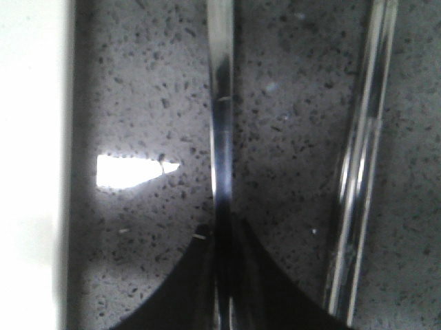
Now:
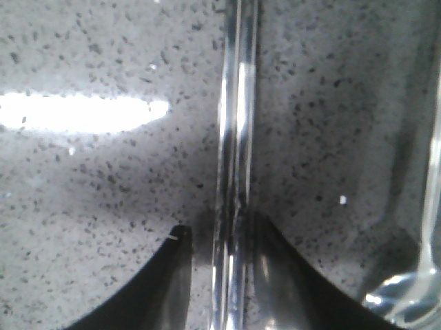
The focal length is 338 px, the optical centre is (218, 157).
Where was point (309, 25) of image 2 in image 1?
[427, 90]
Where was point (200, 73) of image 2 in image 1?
[326, 125]
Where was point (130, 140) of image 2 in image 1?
[253, 182]
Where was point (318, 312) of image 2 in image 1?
on the gripper
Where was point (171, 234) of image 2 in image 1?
on the gripper
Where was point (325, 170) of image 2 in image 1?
[435, 225]
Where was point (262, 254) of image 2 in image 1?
on the gripper
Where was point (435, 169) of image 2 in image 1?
out of view
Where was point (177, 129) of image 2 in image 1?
[298, 175]
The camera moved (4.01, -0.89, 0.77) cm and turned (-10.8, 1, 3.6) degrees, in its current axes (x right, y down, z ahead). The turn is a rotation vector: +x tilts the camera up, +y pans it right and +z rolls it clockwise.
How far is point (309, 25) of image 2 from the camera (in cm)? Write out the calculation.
Same point in image 1: (427, 90)
Lens distortion: small
With the camera's turn undone = (427, 90) rotated by (10.8, -1, -3.6) degrees = (425, 8)
Parallax in x = 425 - 309 = 116 px
Pixels from centre = 425 - 218 = 207 px
Depth = (focal length · move right - pixels from centre · move ahead) / parallax = (338 · 4.01 - 207 · 0.77) / 116 = (1355.38 - 159.39) / 116 = 1195.99 / 116 = 10.3 cm
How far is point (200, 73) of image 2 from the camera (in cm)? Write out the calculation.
Same point in image 1: (326, 125)
Lens distortion: small
With the camera's turn undone = (326, 125) rotated by (10.8, -1, -3.6) degrees = (319, 52)
Parallax in x = 319 - 200 = 119 px
Pixels from centre = 319 - 218 = 101 px
Depth = (focal length · move right - pixels from centre · move ahead) / parallax = (338 · 4.01 - 101 · 0.77) / 119 = (1355.38 - 77.77) / 119 = 1277.61 / 119 = 10.7 cm
